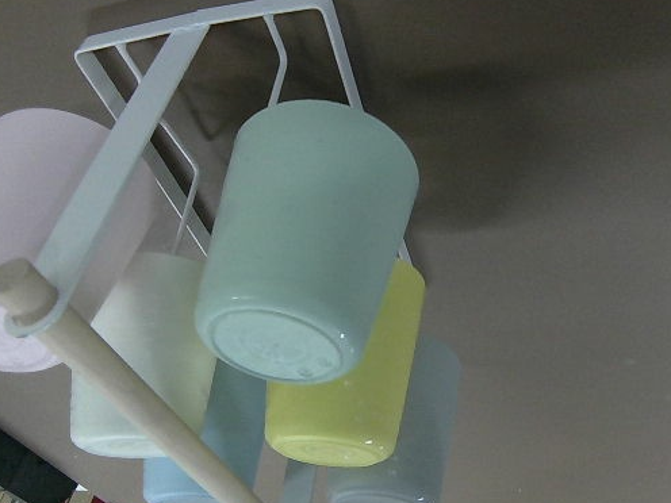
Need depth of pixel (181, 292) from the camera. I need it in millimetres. 298 millimetres.
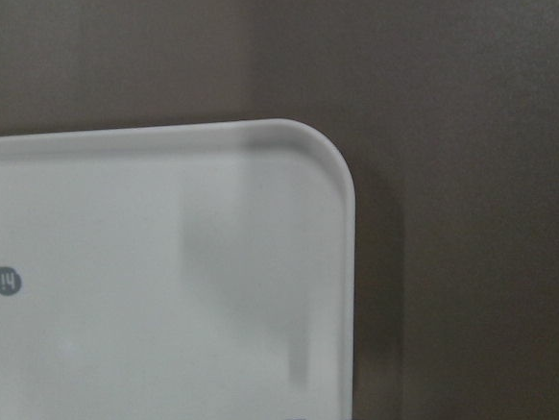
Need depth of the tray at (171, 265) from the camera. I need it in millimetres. 217 millimetres.
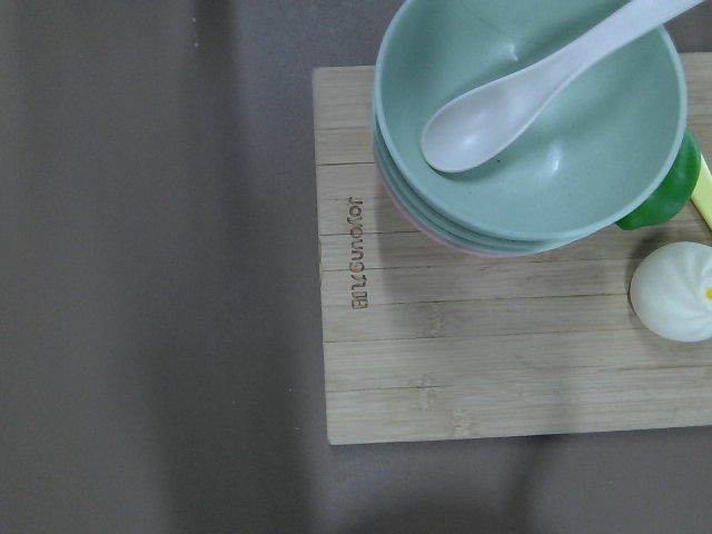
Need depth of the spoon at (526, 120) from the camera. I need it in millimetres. 255 millimetres.
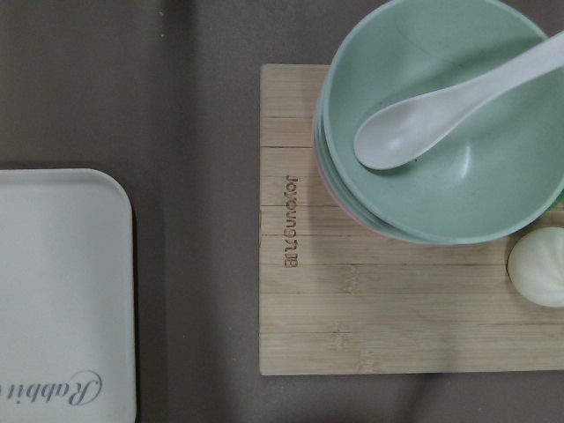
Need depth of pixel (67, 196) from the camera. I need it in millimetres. 316 millimetres.
